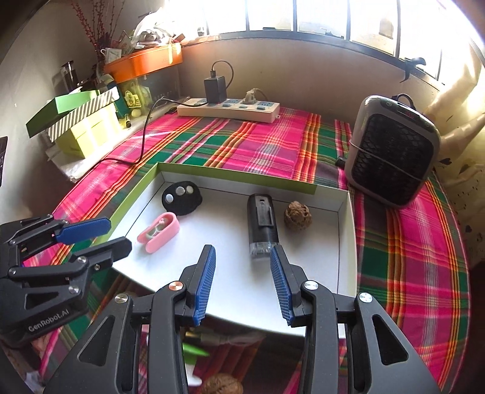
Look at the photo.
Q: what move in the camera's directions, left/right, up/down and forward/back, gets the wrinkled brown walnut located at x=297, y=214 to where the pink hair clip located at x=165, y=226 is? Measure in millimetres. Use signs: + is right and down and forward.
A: (-134, +15, +17)
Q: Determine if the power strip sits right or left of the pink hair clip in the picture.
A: right
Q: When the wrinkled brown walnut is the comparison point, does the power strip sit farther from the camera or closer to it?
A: farther
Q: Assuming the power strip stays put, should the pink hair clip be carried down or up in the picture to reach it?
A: up
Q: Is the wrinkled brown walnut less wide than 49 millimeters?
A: Yes.
